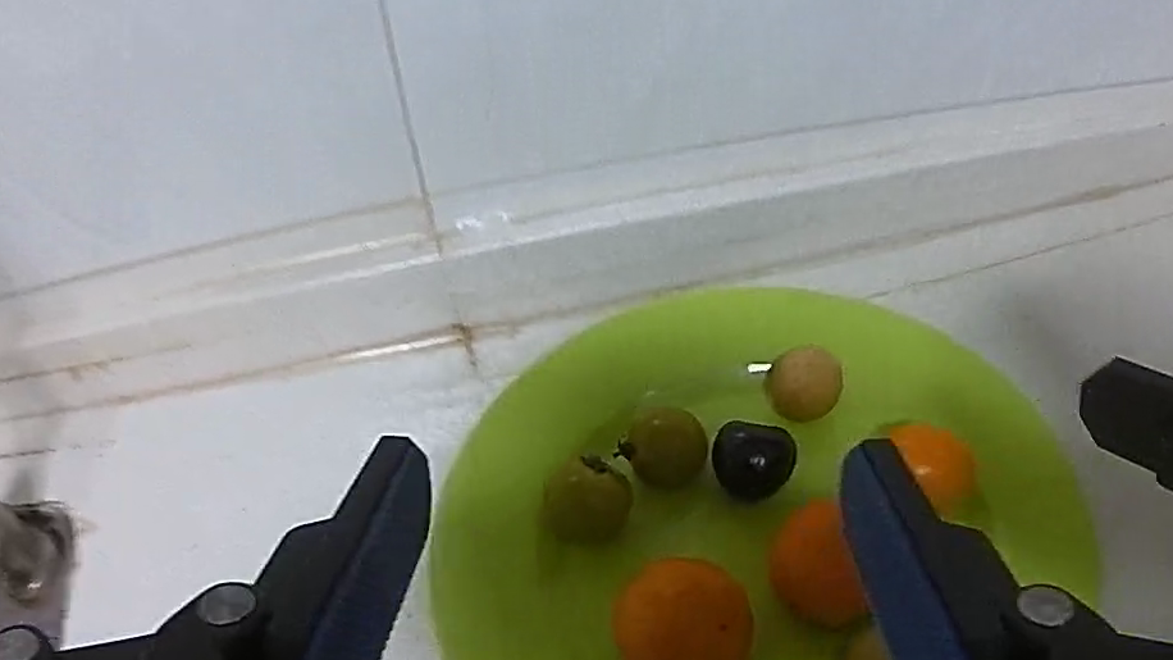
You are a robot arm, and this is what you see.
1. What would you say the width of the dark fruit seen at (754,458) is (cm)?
2.8cm
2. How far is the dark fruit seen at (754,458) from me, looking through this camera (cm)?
24.8cm
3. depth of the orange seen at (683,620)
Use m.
0.193m
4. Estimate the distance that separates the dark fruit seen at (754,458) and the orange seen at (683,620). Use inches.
2.7in
